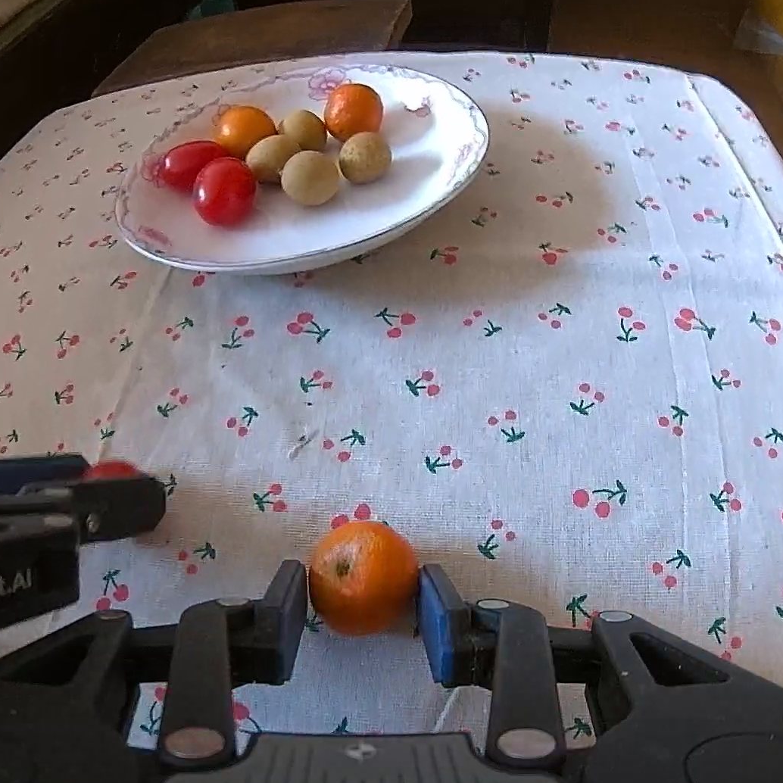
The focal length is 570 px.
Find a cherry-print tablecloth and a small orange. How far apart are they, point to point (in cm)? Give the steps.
Cherry-print tablecloth: pixel (506, 374), depth ≈ 20.3 cm
Small orange: pixel (364, 578), depth ≈ 13.6 cm
Difference in the image plane ≈ 7.9 cm
Depth difference = 20.3 - 13.6 = 6.7 cm
Straight-line distance = sqrt(difference in the image plane^2 + depth difference^2) = sqrt(7.9^2 + 6.7^2) = 10.4 cm
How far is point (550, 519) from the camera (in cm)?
17.5
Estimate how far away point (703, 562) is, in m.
0.158
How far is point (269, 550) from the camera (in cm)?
18.6
